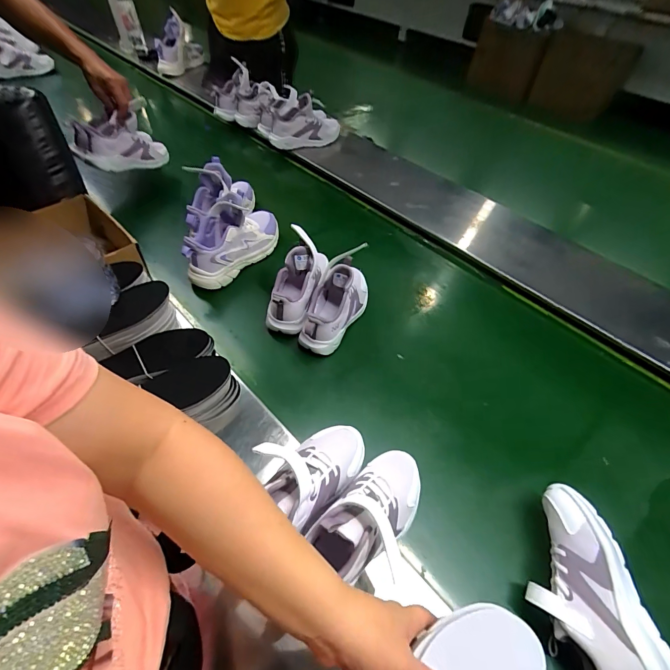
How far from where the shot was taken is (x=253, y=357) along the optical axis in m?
0.651

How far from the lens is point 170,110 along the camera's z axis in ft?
4.361

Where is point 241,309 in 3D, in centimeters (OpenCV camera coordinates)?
(-18.1, -4.8, 68.8)

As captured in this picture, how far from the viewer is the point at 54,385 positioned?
0.196 metres

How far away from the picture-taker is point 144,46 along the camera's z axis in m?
1.425

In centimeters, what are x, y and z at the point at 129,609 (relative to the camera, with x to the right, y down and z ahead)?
(-14.6, 19.5, 25.1)

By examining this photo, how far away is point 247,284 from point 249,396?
0.271 m

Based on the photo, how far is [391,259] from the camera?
826 millimetres

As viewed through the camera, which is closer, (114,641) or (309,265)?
(114,641)

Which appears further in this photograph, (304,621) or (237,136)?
(237,136)

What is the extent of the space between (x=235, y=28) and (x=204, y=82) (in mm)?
198

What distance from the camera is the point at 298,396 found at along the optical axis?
60.9cm

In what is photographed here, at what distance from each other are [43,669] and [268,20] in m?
1.264

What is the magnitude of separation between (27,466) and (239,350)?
497mm

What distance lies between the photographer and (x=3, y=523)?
148mm

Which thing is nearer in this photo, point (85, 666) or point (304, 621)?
point (85, 666)

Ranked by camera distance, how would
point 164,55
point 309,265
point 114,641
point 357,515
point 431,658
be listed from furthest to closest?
point 164,55, point 309,265, point 357,515, point 431,658, point 114,641

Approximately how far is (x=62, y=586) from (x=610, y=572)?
1.646 ft

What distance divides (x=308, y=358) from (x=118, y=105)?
1482mm

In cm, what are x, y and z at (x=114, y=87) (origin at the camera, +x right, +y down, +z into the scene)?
(-85.9, -96.1, 138.0)

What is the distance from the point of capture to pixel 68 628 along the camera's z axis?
16.8 centimetres

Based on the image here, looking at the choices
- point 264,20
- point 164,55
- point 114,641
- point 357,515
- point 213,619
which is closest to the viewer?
point 114,641

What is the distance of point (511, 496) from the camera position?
1.641 feet
